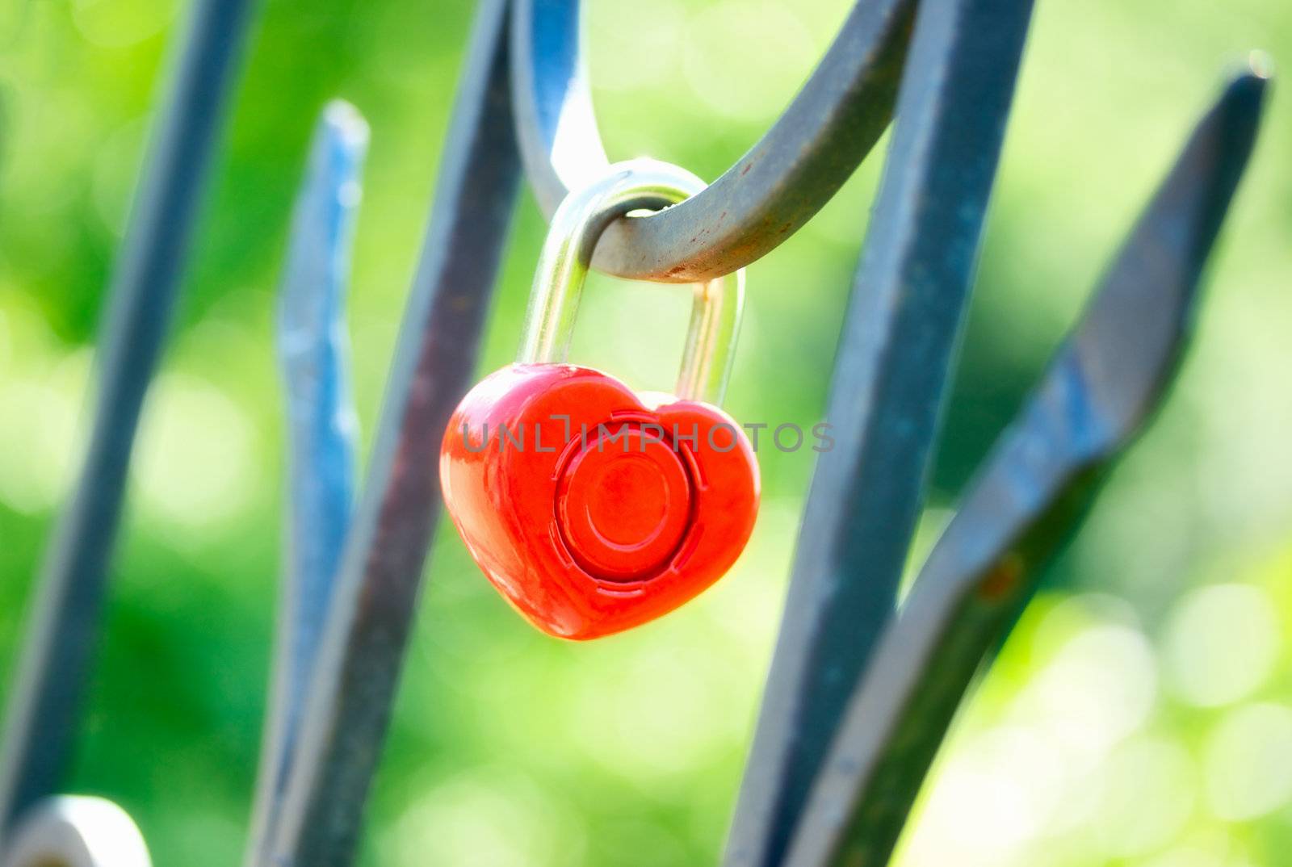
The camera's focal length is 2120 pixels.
The true length of the padlock located at <602, 447>, not its pixel size, is 2.9 inches.
Edge to edge, the padlock located at <602, 447> spans 1.9 inches.
